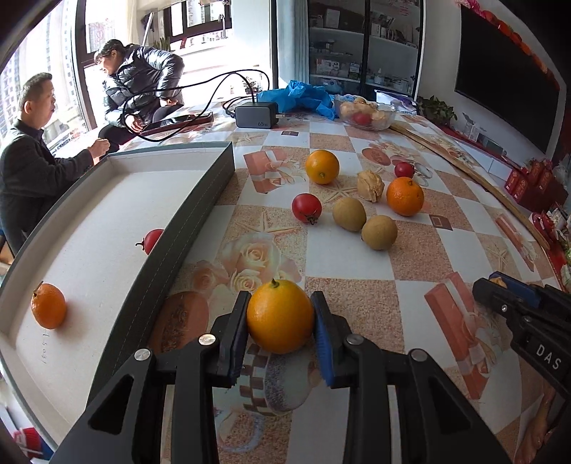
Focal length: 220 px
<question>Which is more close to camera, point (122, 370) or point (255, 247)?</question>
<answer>point (122, 370)</answer>
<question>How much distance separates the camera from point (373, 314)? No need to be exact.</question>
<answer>122 mm</answer>
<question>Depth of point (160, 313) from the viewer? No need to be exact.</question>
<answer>121 mm</answer>
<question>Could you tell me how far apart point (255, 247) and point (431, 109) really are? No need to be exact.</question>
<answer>2237 mm</answer>
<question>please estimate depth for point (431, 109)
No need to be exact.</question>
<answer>1374 mm</answer>
